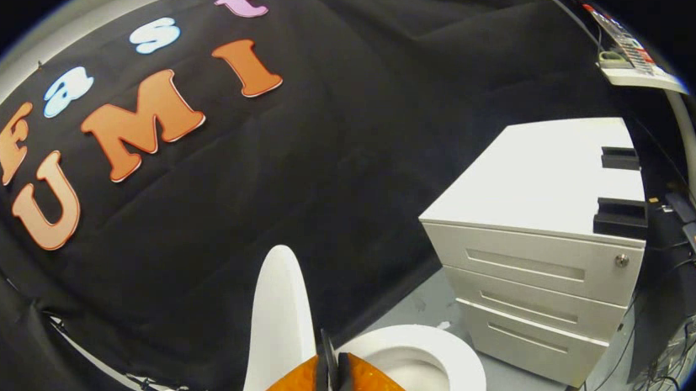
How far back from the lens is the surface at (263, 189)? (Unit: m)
1.035
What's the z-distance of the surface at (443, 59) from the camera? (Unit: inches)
42.3
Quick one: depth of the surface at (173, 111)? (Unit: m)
0.812
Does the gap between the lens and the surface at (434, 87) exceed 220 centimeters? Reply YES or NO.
NO
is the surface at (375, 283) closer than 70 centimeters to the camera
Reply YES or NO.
NO
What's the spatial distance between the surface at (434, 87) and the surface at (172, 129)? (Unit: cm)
124.1
